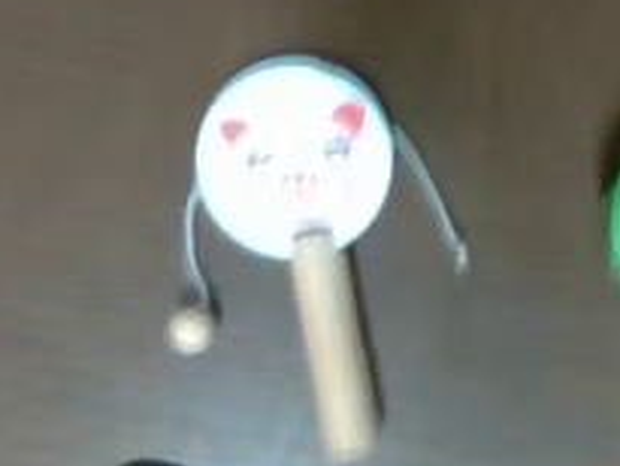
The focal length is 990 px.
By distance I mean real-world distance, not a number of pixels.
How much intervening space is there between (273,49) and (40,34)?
0.194 feet

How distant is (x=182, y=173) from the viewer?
0.895 feet

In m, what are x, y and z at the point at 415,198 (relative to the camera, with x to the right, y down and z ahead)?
(0.029, -0.010, 0.268)

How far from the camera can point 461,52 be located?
264 millimetres

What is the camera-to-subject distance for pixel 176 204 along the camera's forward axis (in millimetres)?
274

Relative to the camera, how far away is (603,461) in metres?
0.269

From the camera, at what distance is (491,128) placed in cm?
26.5

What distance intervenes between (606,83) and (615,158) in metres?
0.021

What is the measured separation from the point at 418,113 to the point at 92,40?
0.087 metres

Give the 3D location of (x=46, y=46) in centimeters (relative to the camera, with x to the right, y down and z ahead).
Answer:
(-6.6, -4.9, 27.3)

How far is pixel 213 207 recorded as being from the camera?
26.3 centimetres

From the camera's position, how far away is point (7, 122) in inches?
10.86

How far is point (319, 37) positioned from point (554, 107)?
0.067 meters

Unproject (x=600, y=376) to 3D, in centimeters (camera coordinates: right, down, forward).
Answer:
(8.1, 4.0, 26.7)

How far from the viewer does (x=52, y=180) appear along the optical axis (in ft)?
0.906

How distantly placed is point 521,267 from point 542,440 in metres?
0.049

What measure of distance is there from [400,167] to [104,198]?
3.05 inches

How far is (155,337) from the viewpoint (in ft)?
0.909
